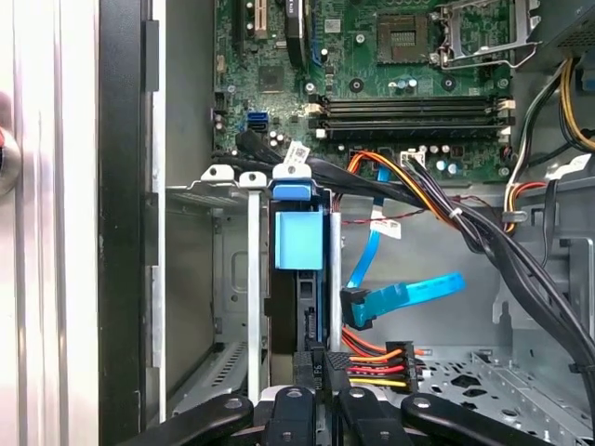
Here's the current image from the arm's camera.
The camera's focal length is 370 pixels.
> Which is closest to the camera between point (346, 183) and the disk at (300, 241)?
a) point (346, 183)
b) the disk at (300, 241)
b
> How long would a straight line from the orange-yellow power plug at (380, 358) to the disk at (300, 241) be?
a) 10 cm
b) 7 cm
b
> camera to the orange-yellow power plug at (380, 358) distance pls
a) 10 cm
b) 6 cm
c) 17 cm
c
> I'd like the distance from the camera to point (550, 370).
a) 49 cm
b) 26 cm
c) 95 cm
b
> Compute the depth of point (327, 341) in camera coordinates.
a) 9 cm
b) 36 cm
c) 71 cm
d) 18 cm
d
> Looking at this photo, is point (87, 218) or point (105, 229) farther from where the picture was taken?
a) point (105, 229)
b) point (87, 218)
b
> What's the camera depth reading for point (458, 244)?
a) 48 cm
b) 32 cm
b
> does point (122, 148) sit further than 30 cm away from the lens
a) No
b) Yes
a
